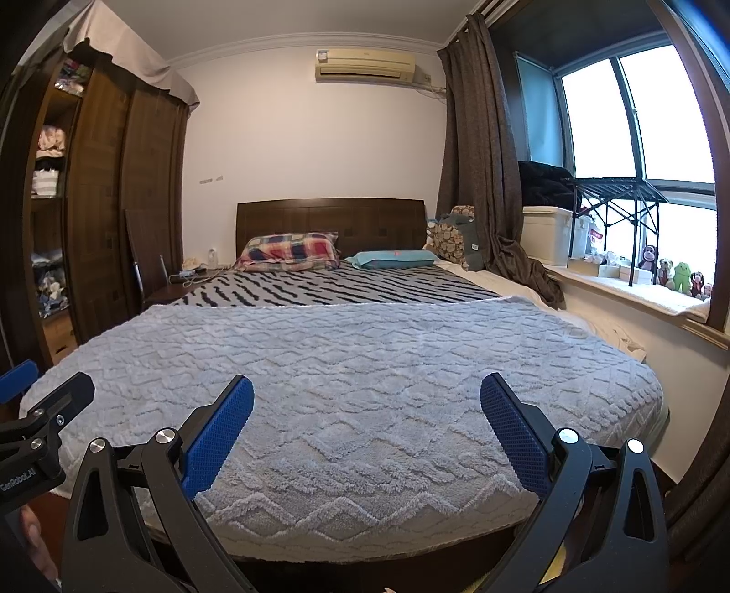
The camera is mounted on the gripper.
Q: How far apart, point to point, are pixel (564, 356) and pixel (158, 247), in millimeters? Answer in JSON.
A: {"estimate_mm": 2285}
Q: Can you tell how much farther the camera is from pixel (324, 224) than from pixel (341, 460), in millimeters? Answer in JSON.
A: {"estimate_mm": 1731}
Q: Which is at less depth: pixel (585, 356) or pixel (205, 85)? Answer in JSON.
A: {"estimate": "pixel (585, 356)"}
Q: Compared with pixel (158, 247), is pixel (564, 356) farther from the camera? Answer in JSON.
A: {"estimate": false}
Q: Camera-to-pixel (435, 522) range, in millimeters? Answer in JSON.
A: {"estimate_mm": 253}
